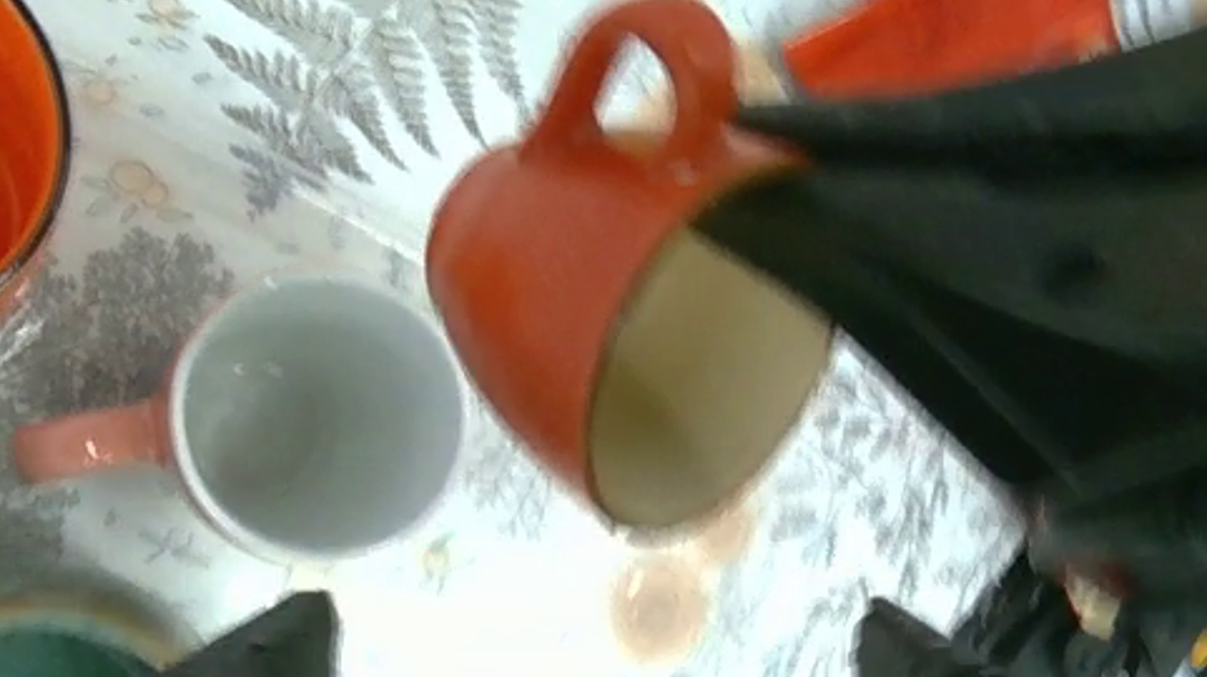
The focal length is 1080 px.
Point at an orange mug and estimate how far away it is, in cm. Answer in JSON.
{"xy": [646, 354], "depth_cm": 18.8}
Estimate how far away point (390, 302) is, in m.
0.25
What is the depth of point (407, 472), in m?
0.27
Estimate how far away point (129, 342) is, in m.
0.31
